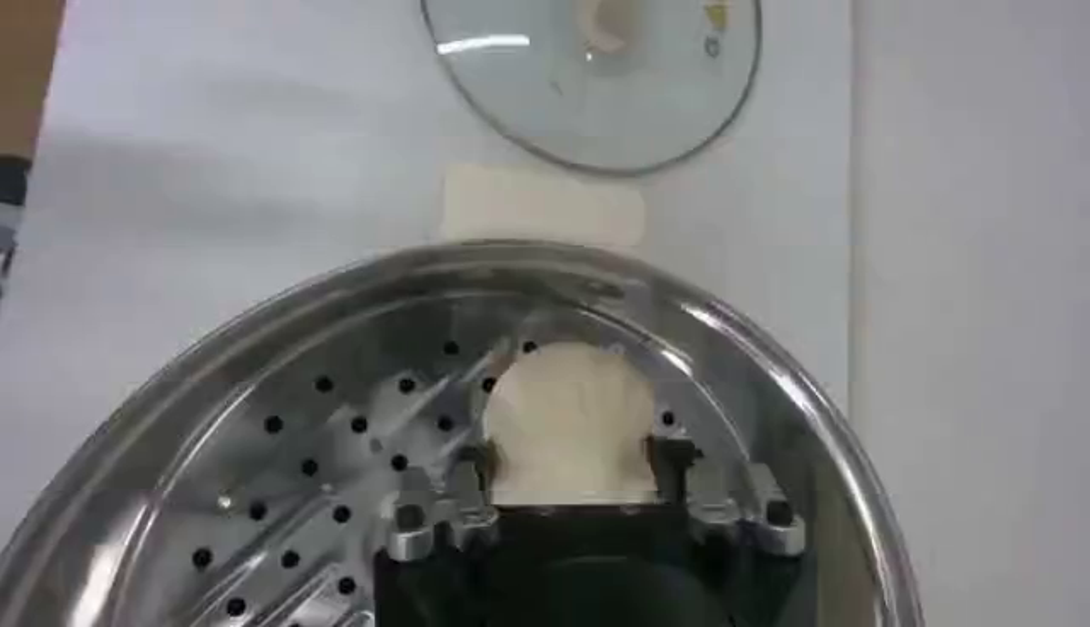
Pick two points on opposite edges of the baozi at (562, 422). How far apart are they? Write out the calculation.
True span ≈ 6.0 cm
Edge pixels: (484, 424), (654, 421)
Span in the image = √((654 − 484)² + (424 − 421)²) = 170 px
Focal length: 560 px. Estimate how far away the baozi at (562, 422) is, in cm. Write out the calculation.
Distance = focal length × true span ÷ span in the image = 560 × 6.0 ÷ 170 = 19.8 cm
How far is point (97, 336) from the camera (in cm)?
34.1
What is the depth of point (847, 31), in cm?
49.4
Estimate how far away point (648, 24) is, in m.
0.427
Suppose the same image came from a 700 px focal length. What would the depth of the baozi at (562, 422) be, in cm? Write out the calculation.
Distance = focal length × true span ÷ span in the image = 700 × 6.0 ÷ 170 = 24.7 cm
